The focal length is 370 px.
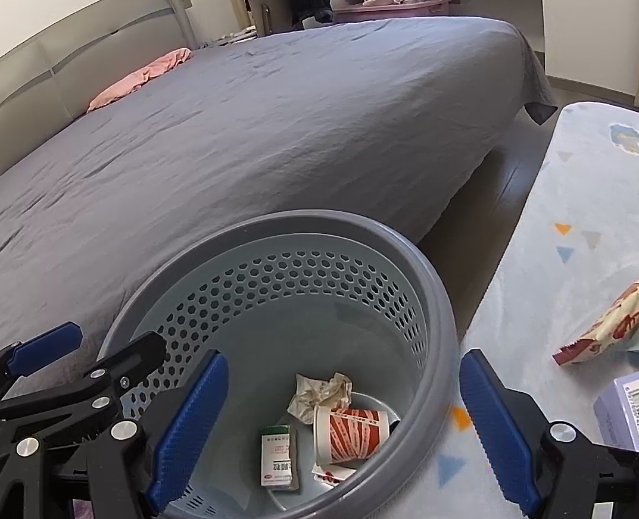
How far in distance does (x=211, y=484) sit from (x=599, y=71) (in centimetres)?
211.6

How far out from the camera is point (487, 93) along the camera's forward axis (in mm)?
695

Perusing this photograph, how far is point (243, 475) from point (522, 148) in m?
1.32

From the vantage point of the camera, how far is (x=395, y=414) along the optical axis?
40.7 centimetres

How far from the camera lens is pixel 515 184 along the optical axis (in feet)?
3.34

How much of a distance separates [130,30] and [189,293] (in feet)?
7.23

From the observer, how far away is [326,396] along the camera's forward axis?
0.41m

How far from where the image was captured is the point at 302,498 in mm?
363

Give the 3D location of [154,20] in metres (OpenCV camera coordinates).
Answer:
(-1.051, -1.485, 1.755)

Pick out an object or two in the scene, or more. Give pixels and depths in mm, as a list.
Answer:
- red-and-white snack wrapper (625, 308): 140 mm

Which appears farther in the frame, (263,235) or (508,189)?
(508,189)

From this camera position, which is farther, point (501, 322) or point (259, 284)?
point (259, 284)

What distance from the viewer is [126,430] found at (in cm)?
7.2

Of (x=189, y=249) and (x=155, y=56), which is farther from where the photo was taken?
(x=155, y=56)

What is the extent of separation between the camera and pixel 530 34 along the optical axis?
5.586 feet

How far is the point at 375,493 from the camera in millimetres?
140

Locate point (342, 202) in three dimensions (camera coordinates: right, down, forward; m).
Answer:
(0.029, -0.074, 0.472)

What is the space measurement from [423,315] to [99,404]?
0.19 meters
